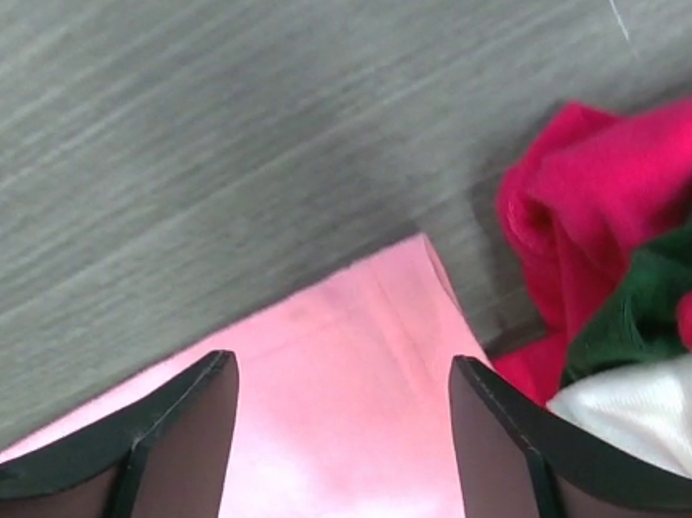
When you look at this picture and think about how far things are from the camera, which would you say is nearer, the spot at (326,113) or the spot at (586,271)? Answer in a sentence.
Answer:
The spot at (326,113) and the spot at (586,271) differ in depth, and the closer of them is the spot at (586,271).
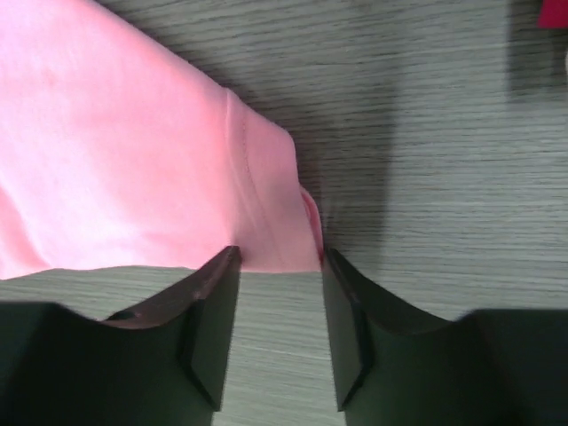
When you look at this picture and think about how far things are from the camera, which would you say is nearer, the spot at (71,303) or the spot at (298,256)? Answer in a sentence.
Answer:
The spot at (71,303) and the spot at (298,256) differ in depth, and the closer of them is the spot at (298,256).
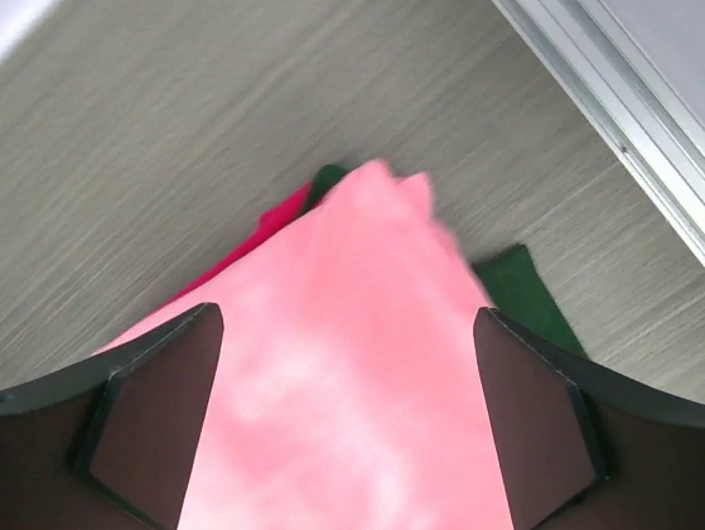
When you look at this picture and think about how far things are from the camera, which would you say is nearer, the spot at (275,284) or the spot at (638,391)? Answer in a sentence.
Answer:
The spot at (275,284) and the spot at (638,391) differ in depth, and the closer of them is the spot at (638,391).
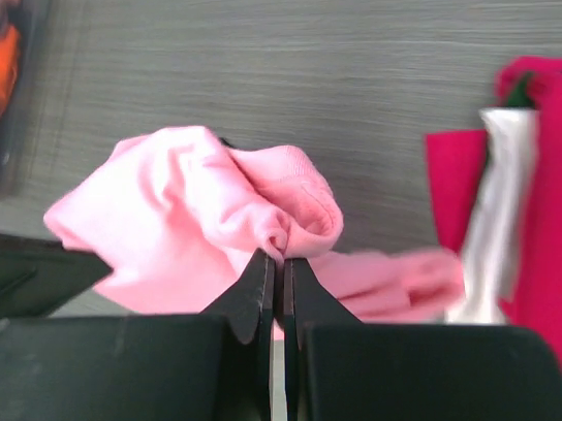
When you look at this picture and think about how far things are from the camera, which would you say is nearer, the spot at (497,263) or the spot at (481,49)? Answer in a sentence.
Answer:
The spot at (497,263) and the spot at (481,49) differ in depth, and the closer of them is the spot at (497,263).
